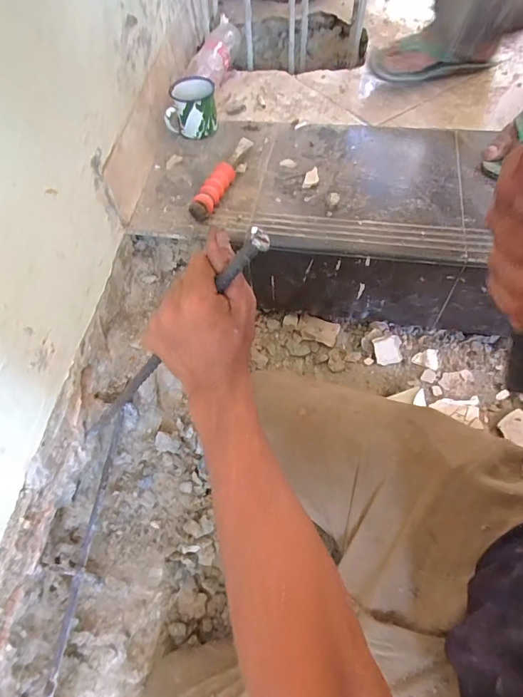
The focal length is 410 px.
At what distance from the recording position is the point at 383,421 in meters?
0.453

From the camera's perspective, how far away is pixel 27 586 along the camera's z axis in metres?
0.462

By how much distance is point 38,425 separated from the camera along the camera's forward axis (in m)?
0.444

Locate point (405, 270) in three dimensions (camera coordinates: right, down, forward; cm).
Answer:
(20.1, -10.9, 57.9)

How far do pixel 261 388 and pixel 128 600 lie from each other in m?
0.329

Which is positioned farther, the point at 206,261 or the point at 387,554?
the point at 387,554

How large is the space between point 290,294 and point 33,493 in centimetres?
44.6

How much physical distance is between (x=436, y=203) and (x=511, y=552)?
1.508 feet

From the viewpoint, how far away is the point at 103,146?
1.743 feet

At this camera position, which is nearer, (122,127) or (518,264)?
(518,264)

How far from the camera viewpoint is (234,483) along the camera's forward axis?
0.973ft

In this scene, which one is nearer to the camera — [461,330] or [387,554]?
[387,554]

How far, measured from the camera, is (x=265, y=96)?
788 mm

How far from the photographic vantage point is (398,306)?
25.59 inches

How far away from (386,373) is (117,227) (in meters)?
0.477

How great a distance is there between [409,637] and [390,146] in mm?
676

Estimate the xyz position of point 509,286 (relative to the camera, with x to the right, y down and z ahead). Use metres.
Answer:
(0.152, -0.038, 0.254)

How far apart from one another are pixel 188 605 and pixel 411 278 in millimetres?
550

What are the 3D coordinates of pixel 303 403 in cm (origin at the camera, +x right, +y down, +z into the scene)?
(4.9, 6.3, 47.8)

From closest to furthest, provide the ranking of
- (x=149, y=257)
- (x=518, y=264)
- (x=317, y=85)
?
(x=518, y=264), (x=149, y=257), (x=317, y=85)

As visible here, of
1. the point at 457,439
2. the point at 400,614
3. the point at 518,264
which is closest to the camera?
the point at 518,264

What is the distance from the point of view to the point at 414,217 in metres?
0.593

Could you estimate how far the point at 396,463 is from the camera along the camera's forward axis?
0.431 m
